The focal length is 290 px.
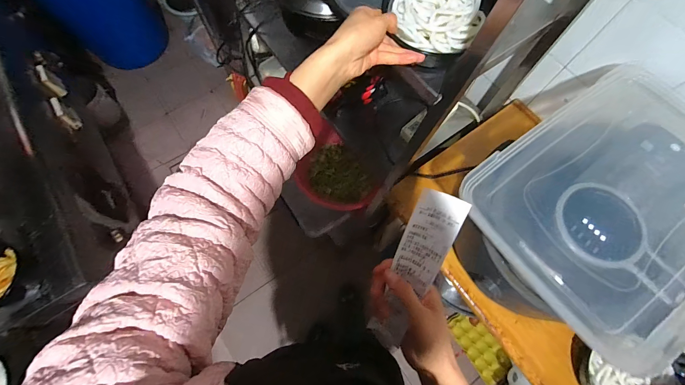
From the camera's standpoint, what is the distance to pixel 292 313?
1.369 m

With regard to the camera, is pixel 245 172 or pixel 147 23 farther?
pixel 147 23

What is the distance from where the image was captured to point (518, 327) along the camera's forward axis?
1.915 ft

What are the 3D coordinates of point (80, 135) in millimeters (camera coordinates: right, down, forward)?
(-953, -206, 1061)

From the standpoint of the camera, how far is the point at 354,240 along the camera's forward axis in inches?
53.39

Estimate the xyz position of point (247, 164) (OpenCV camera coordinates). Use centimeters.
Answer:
(-10.4, -3.1, 31.9)

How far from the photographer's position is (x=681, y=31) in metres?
0.454

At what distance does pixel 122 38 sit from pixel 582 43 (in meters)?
2.125

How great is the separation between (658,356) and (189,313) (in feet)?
1.629

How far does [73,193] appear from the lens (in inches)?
31.49

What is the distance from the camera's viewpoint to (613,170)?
0.431 m

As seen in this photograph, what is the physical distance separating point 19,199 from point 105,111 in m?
1.051

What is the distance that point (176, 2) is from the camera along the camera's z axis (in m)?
1.883

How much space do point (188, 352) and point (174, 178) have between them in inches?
6.58

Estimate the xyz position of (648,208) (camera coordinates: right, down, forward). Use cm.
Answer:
(42.8, 2.2, 40.8)

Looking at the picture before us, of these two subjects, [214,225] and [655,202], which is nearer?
[214,225]

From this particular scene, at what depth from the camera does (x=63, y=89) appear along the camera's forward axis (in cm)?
111.7

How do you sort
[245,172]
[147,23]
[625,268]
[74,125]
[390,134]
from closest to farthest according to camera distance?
[245,172], [625,268], [390,134], [74,125], [147,23]

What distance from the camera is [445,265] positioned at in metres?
0.627

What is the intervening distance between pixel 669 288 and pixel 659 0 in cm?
43.5

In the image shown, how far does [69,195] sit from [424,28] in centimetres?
96.0

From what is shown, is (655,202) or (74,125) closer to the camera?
(655,202)

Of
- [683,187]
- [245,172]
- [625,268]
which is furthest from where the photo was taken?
[683,187]
